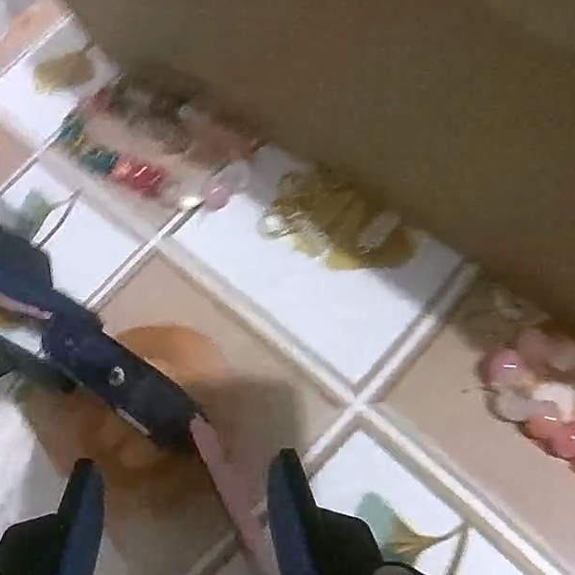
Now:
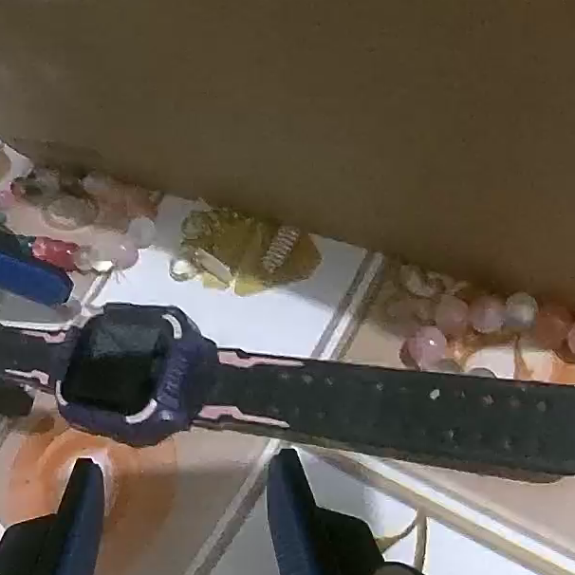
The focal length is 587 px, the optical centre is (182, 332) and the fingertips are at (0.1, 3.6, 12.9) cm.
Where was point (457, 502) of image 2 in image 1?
[498, 519]
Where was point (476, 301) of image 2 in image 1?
[556, 337]
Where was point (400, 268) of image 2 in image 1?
[490, 285]
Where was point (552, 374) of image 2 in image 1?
out of view
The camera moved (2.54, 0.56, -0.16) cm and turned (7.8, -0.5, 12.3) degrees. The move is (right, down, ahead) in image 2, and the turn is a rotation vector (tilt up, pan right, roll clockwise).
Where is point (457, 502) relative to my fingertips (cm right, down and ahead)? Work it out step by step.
Same point in image 1: (498, 519)
Lens distortion: too large to triangulate
Depth by eye ≈ 11.5 cm
Right of the camera ≈ 6.1 cm
Down from the camera ≈ 3.8 cm
Offset = (right, down, depth) - fingertips = (6.1, 3.8, 11.5) - (0.1, 3.6, 12.9) = (6.0, 0.2, -1.4) cm
Would the fingertips close on that exact spot? no
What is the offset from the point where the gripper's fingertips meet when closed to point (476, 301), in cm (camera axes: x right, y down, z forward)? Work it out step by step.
Same point in image 1: (556, 337)
Lens distortion: too large to triangulate
Depth by eye ≈ 12.4 cm
Right of the camera ≈ 6.9 cm
Down from the camera ≈ -0.7 cm
Offset = (right, down, depth) - fingertips = (6.9, -0.7, 12.4) - (0.1, 3.6, 12.9) = (6.8, -4.3, -0.5) cm
Would the fingertips close on that exact spot? no
